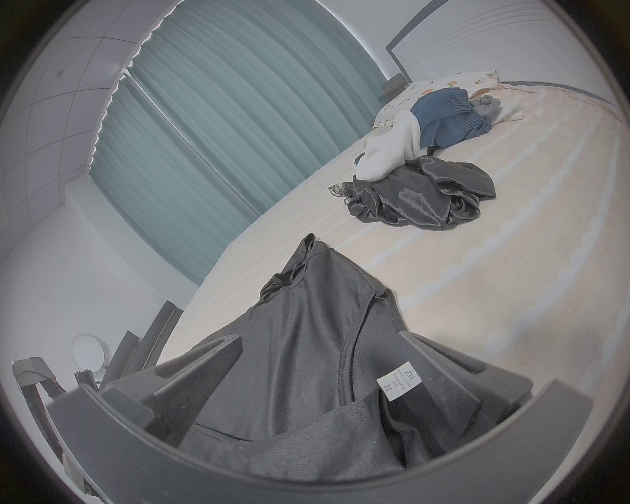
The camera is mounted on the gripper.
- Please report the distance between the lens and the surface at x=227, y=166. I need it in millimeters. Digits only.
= 1388
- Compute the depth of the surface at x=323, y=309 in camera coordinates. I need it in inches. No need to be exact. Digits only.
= 8
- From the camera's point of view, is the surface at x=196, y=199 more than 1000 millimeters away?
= yep
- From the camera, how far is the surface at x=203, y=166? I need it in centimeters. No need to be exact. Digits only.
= 136
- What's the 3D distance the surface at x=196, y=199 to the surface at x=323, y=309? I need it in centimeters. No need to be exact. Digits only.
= 195
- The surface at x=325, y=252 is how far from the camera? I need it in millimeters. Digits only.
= 275
